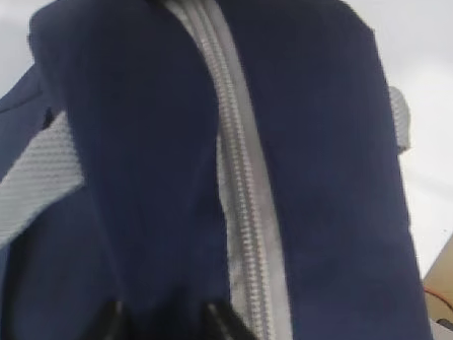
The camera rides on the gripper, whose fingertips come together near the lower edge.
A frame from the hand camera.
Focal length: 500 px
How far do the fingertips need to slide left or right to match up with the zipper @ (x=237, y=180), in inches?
0.7 inches to the right.
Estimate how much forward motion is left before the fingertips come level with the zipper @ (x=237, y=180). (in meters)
Approximately 0.015 meters.
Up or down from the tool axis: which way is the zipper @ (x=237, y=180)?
Up.
